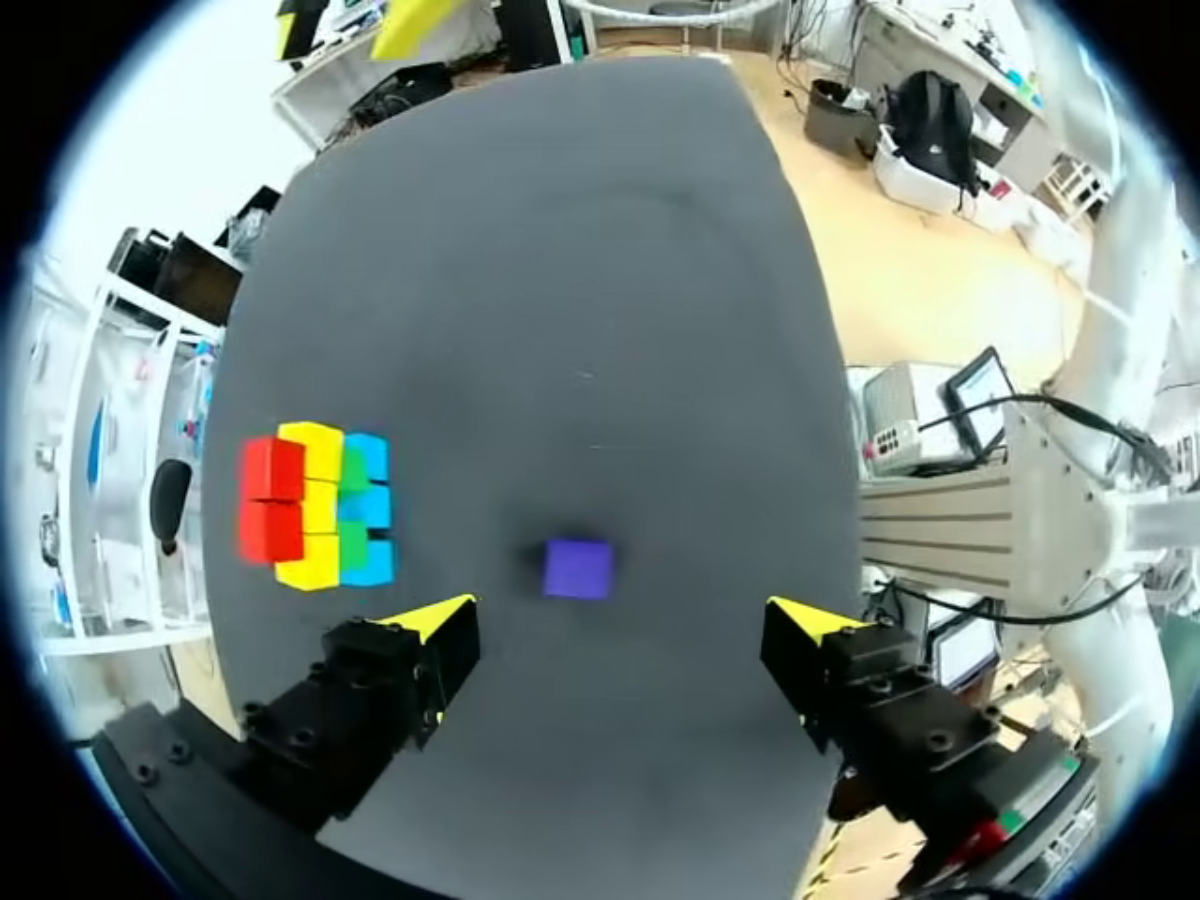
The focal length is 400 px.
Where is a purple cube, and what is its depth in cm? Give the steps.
Location: (578, 569)
Edge pixels: (544, 567), (612, 571)
Size in pixels = sqrt((612 - 544)^2 + (571 - 567)^2) = 68 px
Real size ≈ 3.6 cm
Depth = focal length * real size / size in pixels = 400 * 3.6 / 68 = 21.2 cm
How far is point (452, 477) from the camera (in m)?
0.245
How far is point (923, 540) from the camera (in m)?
0.436
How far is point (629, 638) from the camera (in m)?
0.220
